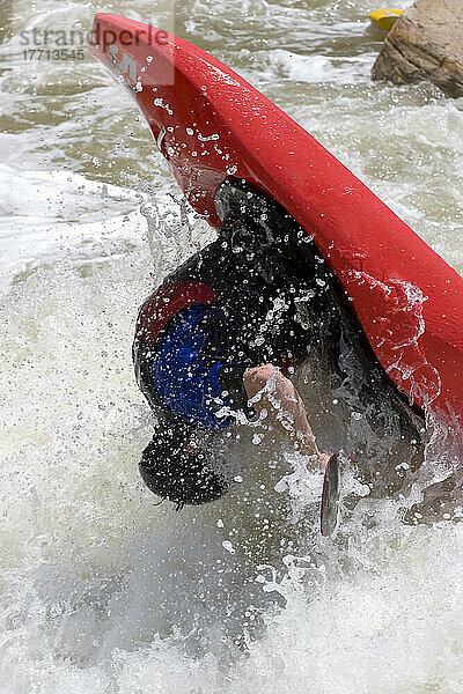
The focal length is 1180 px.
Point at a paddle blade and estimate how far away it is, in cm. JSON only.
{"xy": [330, 497], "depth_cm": 323.5}
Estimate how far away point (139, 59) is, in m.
3.696
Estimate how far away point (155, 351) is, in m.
3.304
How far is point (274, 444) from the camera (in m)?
3.548
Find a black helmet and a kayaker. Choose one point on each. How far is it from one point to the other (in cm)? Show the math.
Black helmet: pixel (181, 467), depth ≈ 351.4 cm
Kayaker: pixel (228, 344), depth ≈ 327.0 cm
Difference across the image ≈ 39.6 cm
Depth difference = 351.4 - 327.0 = 24.4 cm
Total distance = √(difference across the image² + depth difference²) = √(39.6² + 24.4²) = 46.5 cm
